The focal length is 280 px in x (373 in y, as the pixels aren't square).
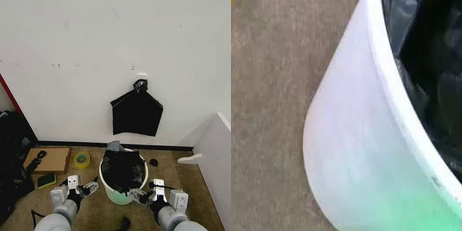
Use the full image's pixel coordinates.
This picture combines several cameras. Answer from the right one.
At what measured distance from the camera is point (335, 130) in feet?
0.984

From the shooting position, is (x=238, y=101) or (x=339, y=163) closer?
(x=339, y=163)

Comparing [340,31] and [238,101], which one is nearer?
[238,101]

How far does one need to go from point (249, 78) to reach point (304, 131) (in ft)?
0.359

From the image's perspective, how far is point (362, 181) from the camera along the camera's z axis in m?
0.281

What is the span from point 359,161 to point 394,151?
0.186ft

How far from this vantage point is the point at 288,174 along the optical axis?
0.416 metres

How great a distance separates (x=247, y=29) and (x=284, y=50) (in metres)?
0.067

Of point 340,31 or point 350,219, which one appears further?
point 340,31

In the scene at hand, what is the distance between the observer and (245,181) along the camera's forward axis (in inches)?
15.24

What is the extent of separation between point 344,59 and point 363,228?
0.509 ft

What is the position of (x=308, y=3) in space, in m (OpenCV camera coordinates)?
(-0.070, -0.158, 0.516)

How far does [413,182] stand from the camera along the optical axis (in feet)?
0.732

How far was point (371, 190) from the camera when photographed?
0.909 feet

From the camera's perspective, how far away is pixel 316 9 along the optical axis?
51.9 cm

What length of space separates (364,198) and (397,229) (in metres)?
0.037

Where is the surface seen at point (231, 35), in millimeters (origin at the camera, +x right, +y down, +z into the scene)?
(-186, -97, 434)

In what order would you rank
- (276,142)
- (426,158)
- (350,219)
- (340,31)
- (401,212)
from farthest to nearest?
(340,31)
(276,142)
(350,219)
(401,212)
(426,158)

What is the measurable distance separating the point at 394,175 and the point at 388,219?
62 millimetres

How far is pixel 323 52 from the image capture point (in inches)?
19.68

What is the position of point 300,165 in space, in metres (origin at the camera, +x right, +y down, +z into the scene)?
(-0.069, 0.055, 0.428)

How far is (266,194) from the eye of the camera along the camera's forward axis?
0.395 meters

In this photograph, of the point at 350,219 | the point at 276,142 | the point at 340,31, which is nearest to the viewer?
the point at 350,219
